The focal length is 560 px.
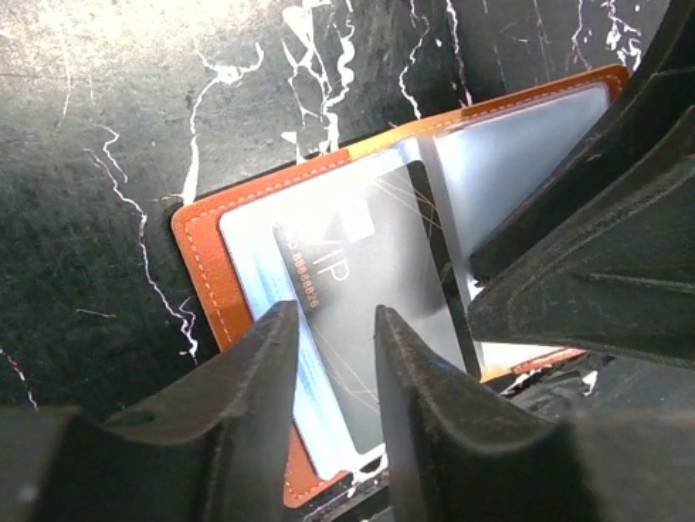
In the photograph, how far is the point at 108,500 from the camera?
0.121 ft

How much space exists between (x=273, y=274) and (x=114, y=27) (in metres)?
0.078

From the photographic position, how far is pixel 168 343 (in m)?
0.162

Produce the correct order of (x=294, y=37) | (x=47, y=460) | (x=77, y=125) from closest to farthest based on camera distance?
(x=47, y=460)
(x=77, y=125)
(x=294, y=37)

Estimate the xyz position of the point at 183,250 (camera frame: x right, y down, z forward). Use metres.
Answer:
(-0.046, -0.003, 0.155)

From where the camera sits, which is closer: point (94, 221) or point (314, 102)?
point (94, 221)

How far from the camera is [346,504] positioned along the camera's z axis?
207 millimetres

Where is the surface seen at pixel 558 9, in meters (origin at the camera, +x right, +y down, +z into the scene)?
(0.078, -0.093, 0.204)

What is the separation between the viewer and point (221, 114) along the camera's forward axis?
15.6cm

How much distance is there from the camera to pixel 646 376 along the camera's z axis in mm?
277

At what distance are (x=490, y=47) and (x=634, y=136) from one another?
62mm

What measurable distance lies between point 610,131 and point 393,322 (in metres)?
0.090

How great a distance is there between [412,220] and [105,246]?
93mm

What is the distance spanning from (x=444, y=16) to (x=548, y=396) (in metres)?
0.165

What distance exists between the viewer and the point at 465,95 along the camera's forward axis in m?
0.193

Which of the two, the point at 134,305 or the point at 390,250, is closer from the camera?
the point at 134,305

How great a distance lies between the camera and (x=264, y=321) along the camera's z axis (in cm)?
12.8

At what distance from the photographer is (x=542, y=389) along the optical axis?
245mm

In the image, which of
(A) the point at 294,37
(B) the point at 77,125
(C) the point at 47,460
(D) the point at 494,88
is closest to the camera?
(C) the point at 47,460

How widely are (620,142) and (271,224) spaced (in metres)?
0.104

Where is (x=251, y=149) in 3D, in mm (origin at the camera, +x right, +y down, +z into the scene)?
(-28, -33, 162)

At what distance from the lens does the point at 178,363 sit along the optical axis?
0.539 ft
